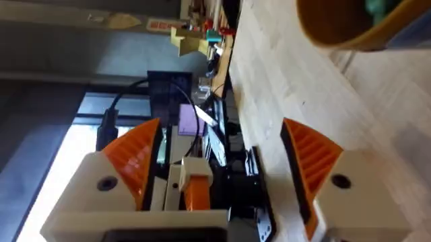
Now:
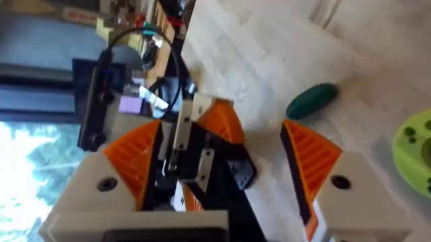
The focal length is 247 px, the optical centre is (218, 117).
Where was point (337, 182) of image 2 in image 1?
on the gripper
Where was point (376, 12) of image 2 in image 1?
[401, 66]
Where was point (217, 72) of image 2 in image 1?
[252, 99]
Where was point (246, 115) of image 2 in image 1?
[271, 155]
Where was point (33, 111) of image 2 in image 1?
[124, 112]
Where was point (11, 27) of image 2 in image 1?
[108, 42]
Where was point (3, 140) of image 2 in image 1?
hidden
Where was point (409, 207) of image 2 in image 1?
out of view
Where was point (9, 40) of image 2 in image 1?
[107, 53]
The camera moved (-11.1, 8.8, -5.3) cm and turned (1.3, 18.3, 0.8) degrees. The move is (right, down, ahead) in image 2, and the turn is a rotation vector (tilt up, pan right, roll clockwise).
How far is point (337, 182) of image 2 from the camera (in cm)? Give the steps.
Same point in image 1: it moves with the camera, so can't triangulate
Depth ≈ 11.7 cm
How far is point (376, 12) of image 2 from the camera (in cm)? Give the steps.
Same point in image 1: (401, 66)
Lens distortion: small
Without the rotation = (401, 66) rotated by (-1.3, -18.3, -0.8) degrees = (298, 78)
Disparity in x = 298 − 376 = -78 px
Pixels from centre = 298 − 218 = 80 px
Depth = (focal length × move right − pixels from centre × move ahead) ÷ disparity = (247 × (-11.1) − 80 × (-5.3)) ÷ (-78) = (-2741.7 − (-424)) ÷ (-78) = -2317.7 ÷ (-78) = 29.7 cm
